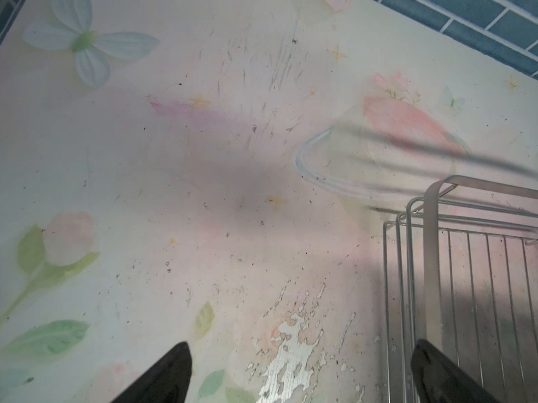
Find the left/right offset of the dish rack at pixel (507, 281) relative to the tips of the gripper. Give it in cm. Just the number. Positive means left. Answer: -29
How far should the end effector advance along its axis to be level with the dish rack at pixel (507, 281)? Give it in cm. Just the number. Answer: 18
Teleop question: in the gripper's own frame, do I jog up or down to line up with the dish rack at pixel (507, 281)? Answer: down
